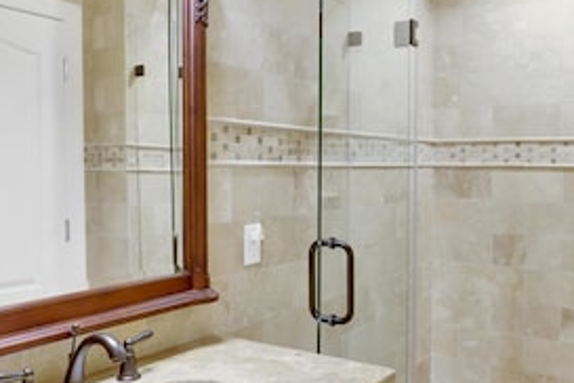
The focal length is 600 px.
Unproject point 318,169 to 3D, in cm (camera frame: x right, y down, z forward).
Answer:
(11, -7, 198)

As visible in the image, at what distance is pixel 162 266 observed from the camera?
155 centimetres

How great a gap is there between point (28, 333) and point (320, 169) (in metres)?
1.00

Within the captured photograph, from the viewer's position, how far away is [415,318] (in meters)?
2.68

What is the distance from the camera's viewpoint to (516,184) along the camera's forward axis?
9.00 ft

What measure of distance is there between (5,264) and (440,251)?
2.19 meters

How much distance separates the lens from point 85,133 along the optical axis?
1385mm

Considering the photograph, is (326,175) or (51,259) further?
(326,175)

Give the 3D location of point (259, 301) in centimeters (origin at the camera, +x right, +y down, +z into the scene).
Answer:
(-8, 33, 184)

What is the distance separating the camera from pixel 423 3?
288 cm

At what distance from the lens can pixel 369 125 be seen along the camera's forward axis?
2227 millimetres

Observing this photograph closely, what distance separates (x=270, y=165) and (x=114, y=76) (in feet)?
1.94

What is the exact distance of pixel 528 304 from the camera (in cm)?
273

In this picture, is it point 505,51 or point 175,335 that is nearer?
point 175,335

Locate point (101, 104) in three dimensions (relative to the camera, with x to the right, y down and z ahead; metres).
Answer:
(-0.42, -0.20, 1.41)

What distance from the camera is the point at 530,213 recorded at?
2711 millimetres

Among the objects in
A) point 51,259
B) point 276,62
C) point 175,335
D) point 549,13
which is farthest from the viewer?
point 549,13

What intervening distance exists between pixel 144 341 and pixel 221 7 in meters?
0.92

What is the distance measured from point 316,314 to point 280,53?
833 millimetres

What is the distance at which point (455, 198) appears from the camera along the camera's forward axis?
115 inches

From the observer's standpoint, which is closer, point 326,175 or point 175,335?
point 175,335

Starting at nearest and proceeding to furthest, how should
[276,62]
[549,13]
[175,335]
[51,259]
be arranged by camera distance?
1. [51,259]
2. [175,335]
3. [276,62]
4. [549,13]

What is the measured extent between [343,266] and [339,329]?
223 mm
